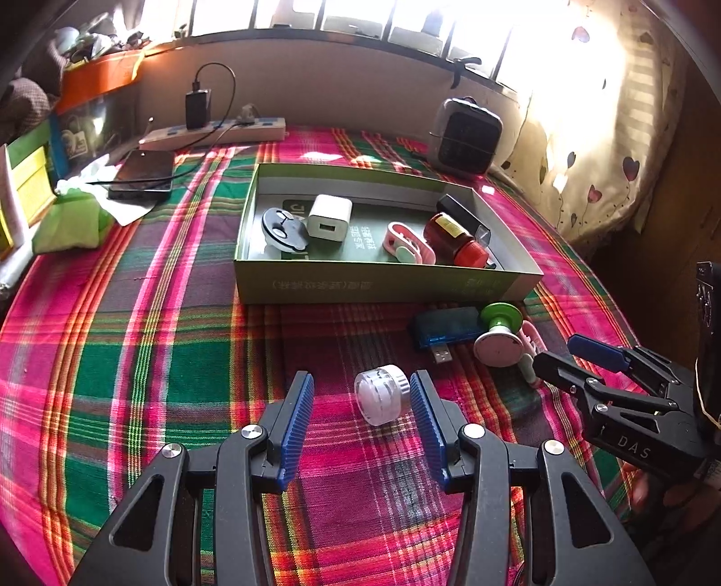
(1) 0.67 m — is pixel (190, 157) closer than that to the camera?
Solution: yes
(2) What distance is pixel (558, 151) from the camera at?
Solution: about 0.452 m
